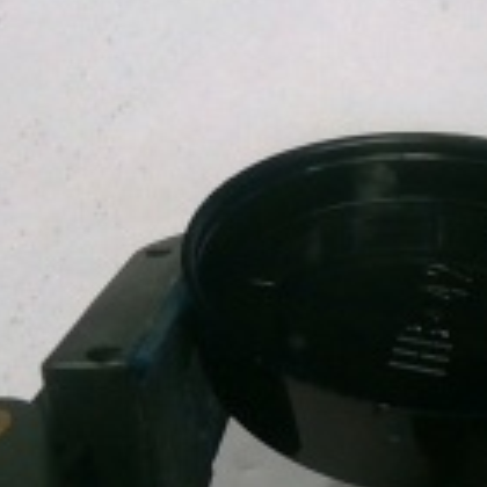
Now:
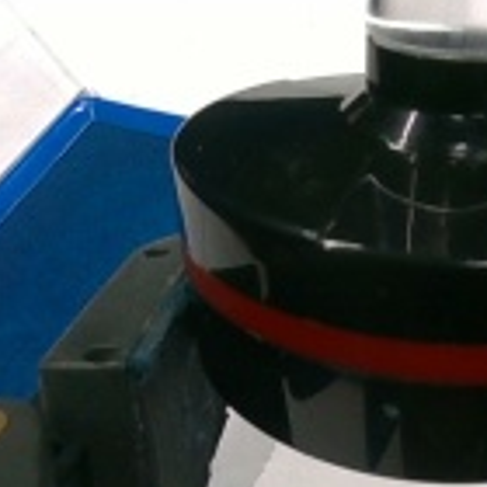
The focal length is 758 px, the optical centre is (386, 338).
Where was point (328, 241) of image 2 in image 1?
moved
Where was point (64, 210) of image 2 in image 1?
out of view
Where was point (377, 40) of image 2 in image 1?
out of view
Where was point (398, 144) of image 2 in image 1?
moved
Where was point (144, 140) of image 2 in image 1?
out of view
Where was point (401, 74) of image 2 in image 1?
moved
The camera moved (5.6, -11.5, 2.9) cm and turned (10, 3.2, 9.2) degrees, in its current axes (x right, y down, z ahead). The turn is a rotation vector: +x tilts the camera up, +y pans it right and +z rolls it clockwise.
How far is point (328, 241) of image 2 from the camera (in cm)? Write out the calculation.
Same point in image 1: it moved, so can't triangulate
Estimated depth: about 6.5 cm
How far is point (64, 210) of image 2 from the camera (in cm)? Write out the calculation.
Same point in image 1: out of view, so can't triangulate
Estimated depth: about 21.7 cm
